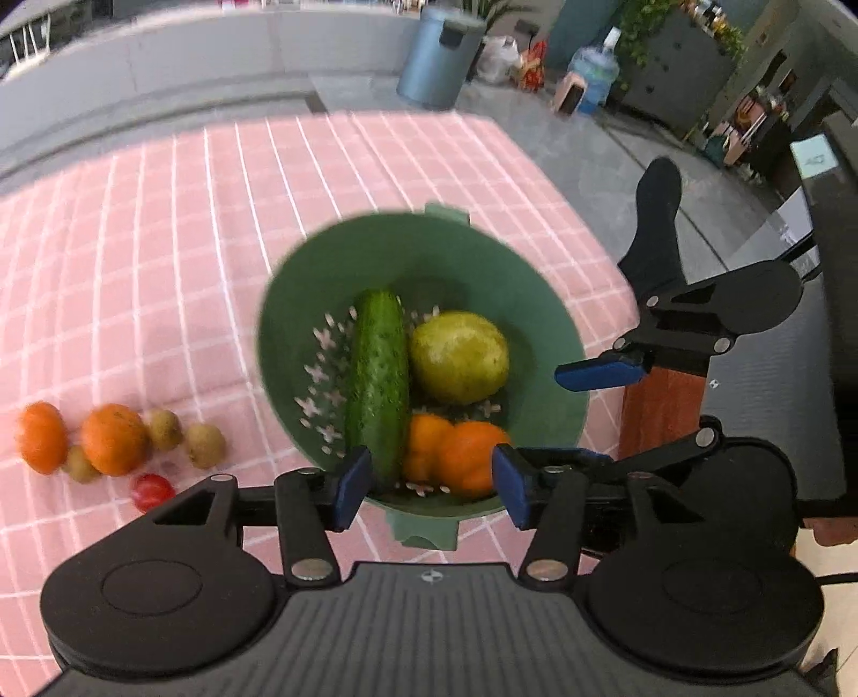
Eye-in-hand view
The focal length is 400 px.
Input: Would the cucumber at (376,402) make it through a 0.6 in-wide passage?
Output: Nope.
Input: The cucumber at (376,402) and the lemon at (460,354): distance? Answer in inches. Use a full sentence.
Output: The actual distance between the cucumber at (376,402) and the lemon at (460,354) is close to 2.4 in.
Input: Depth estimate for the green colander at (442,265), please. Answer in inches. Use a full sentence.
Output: The green colander at (442,265) is at a depth of 11.2 in.
